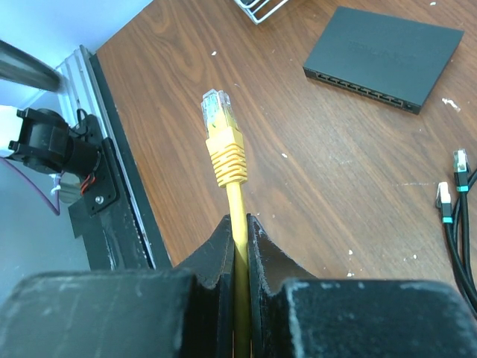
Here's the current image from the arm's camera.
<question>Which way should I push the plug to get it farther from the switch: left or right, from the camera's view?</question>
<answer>left</answer>
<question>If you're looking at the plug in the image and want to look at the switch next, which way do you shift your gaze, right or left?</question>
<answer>right</answer>
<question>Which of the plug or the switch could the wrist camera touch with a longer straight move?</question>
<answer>the switch</answer>
